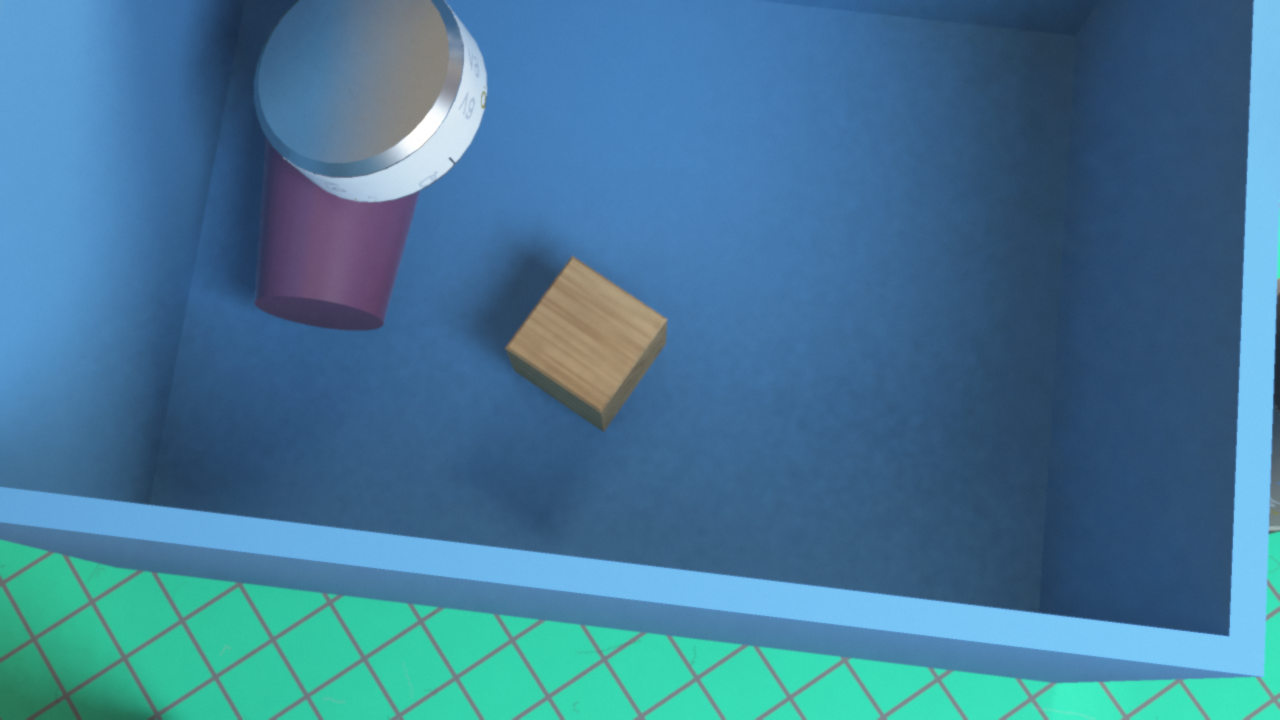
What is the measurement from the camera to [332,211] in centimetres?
61.2

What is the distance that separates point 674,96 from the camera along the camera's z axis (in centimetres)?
69.4

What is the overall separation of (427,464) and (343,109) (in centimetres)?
16.5

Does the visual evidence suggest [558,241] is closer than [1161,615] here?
No

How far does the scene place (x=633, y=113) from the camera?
2.270ft

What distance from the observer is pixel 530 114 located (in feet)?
2.270

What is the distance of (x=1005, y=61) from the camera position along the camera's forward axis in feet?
2.285

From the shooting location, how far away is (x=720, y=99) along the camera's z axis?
2.274 feet

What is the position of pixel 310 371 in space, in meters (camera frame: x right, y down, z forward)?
(-0.143, 0.005, 0.667)

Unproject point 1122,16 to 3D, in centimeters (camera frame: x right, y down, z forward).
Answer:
(19.6, -13.9, 62.2)

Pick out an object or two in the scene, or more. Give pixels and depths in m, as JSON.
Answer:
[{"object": "can", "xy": [370, 94], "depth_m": 0.568}]

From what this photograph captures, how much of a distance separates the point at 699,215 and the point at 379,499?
0.187m

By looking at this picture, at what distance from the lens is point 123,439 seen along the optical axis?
0.615 meters

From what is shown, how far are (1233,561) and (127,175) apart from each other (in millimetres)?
415

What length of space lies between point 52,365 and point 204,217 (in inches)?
6.26

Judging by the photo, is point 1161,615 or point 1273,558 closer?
point 1161,615

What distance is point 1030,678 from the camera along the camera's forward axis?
62.3 centimetres

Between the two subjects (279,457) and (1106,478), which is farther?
(279,457)
